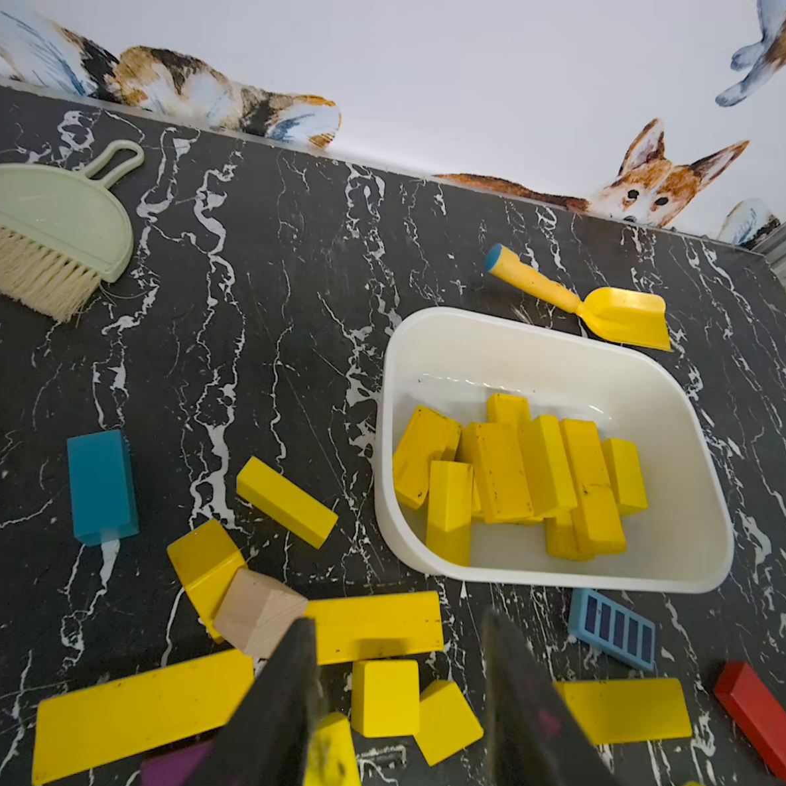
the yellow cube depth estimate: 8.8 inches
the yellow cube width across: 1.3 inches
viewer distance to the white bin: 13.0 inches
